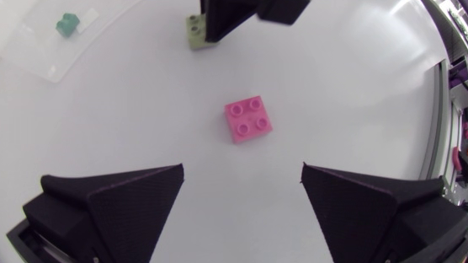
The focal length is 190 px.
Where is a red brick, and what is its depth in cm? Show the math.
Position in the image: (249, 120)
Opposite edges: (229, 125), (266, 112)
Size in pixels = sqrt((266 - 229)^2 + (125 - 112)^2) = 39 px
Actual size ≈ 3.3 cm
Depth = focal length * actual size / size in pixels = 190 * 3.3 / 39 = 16.1 cm
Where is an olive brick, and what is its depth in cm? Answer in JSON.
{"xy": [198, 31], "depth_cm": 16.9}
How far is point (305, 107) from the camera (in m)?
0.181
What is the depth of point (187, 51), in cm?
18.4
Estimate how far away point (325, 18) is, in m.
0.217
